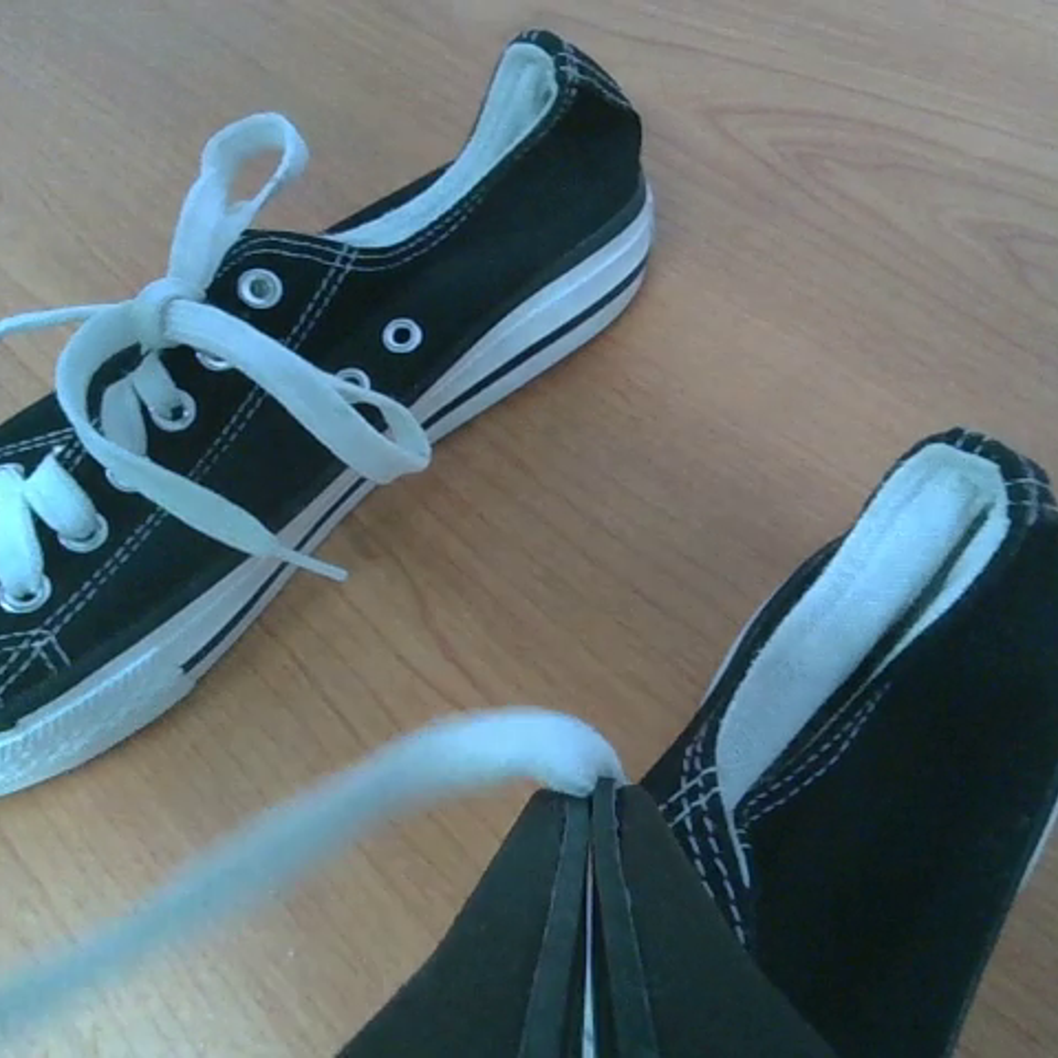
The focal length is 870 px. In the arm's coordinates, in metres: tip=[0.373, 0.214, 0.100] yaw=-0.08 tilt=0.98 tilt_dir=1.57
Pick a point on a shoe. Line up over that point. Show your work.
Shoe: at (84, 556)
Spot straight below the gripper: (588, 833)
Error right in the image: about -0.117 m
Error up in the image: about 0.068 m
Image right, in the arm's axes = (cos(yaw), sin(yaw)) = (cos(-0.08), sin(-0.08)) = (0.997, -0.080)
Image up, in the arm's axes = (-sin(yaw), cos(yaw)) = (0.080, 0.997)
Move = error right * image right + error up * image up = -0.117 * (0.997, -0.080) + 0.068 * (0.080, 0.997) = (-0.111, 0.077) m
Goal = tip + move = (0.373, 0.214) + (-0.111, 0.077) = (0.262, 0.291) m
Length of the move = sqrt((-0.111)^2 + 0.077^2) = 0.135 m
Lined up before moving (within 0.02 m)? 0.135 >= 0.02, so no
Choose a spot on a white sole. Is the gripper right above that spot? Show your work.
White sole: at (148, 677)
Spot straight below the gripper: (588, 833)
Error right in the image: about -0.108 m
Error up in the image: about 0.047 m
Image right, in the arm's axes = (cos(yaw), sin(yaw)) = (cos(-0.08), sin(-0.08)) = (0.997, -0.080)
Image up, in the arm's axes = (-sin(yaw), cos(yaw)) = (0.080, 0.997)
Move = error right * image right + error up * image up = -0.108 * (0.997, -0.080) + 0.047 * (0.080, 0.997) = (-0.104, 0.055) m
Goal = tip + move = (0.373, 0.214) + (-0.104, 0.055) = (0.269, 0.269) m
Length of the move = sqrt((-0.104)^2 + 0.055^2) = 0.118 m
Lined up (within 0.02 m)? 0.118 >= 0.02, so no
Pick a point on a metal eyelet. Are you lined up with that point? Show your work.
Metal eyelet: at (261, 287)
Spot straight below the gripper: (588, 833)
Error right in the image: about -0.083 m
Error up in the image: about 0.130 m
Image right, in the arm's axes = (cos(yaw), sin(yaw)) = (cos(-0.08), sin(-0.08)) = (0.997, -0.080)
Image up, in the arm's axes = (-sin(yaw), cos(yaw)) = (0.080, 0.997)
Move = error right * image right + error up * image up = -0.083 * (0.997, -0.080) + 0.130 * (0.080, 0.997) = (-0.072, 0.136) m
Goal = tip + move = (0.373, 0.214) + (-0.072, 0.136) = (0.301, 0.350) m
Length of the move = sqrt((-0.072)^2 + 0.136^2) = 0.154 m
Lined up (within 0.02 m)? 0.154 >= 0.02, so no
